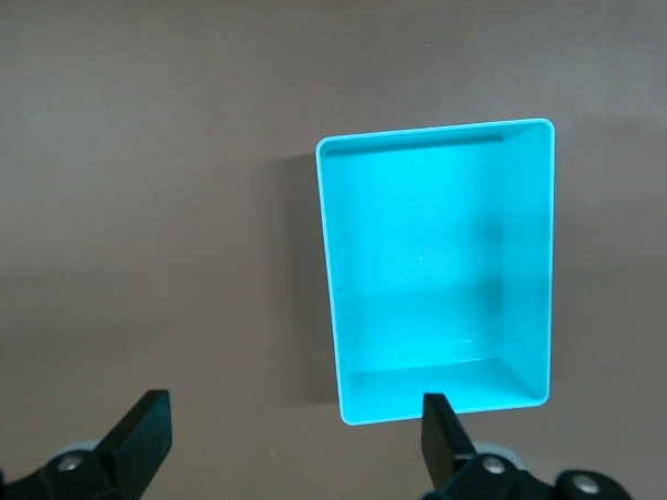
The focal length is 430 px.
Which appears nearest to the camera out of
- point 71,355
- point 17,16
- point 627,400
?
point 17,16

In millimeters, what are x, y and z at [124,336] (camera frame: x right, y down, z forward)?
(-274, 114, 559)

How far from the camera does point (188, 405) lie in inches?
22.88

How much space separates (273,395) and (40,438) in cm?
32.7

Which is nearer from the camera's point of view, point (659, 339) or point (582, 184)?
point (582, 184)

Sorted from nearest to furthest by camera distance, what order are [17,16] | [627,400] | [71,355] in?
[17,16] < [71,355] < [627,400]

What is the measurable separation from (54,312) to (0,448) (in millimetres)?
218

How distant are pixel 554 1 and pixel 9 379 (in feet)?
2.741

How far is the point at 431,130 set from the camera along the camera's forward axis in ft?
1.389

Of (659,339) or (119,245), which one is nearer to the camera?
(119,245)

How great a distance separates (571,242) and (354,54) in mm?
363

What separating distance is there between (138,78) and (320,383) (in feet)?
1.461

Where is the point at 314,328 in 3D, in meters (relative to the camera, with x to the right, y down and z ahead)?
(-0.025, 0.104, 0.567)

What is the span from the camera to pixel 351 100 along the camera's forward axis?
512mm

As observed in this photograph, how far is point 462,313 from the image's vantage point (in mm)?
566

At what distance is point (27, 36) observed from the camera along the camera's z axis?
0.483m

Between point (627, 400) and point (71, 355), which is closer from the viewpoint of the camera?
point (71, 355)

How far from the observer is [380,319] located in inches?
22.27

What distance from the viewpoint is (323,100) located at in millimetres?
511

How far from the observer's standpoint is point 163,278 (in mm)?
546

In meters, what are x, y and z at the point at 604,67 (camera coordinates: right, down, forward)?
(0.327, -0.221, 0.516)

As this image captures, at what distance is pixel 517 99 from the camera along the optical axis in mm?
519

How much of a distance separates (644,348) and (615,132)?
0.299 meters
